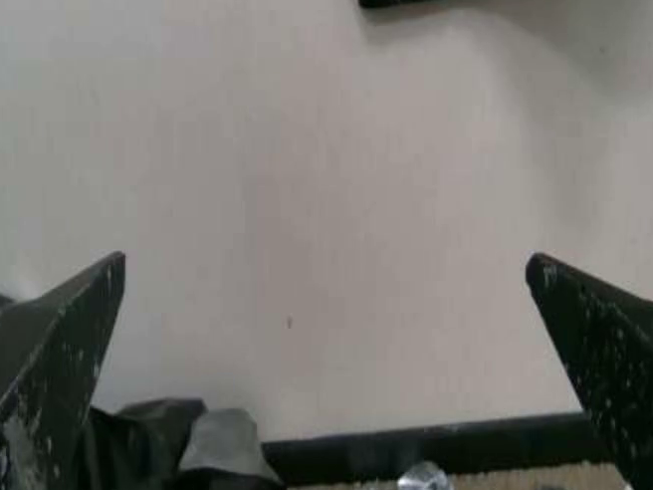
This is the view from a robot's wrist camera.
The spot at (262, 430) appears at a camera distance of 524 mm.
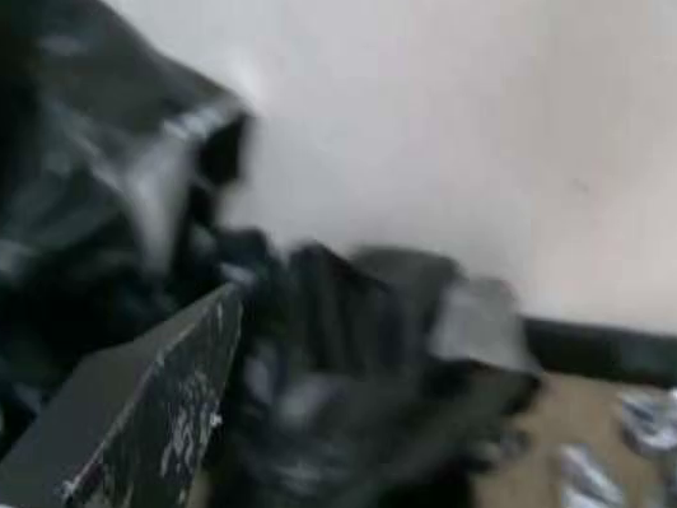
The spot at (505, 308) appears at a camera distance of 465 mm.
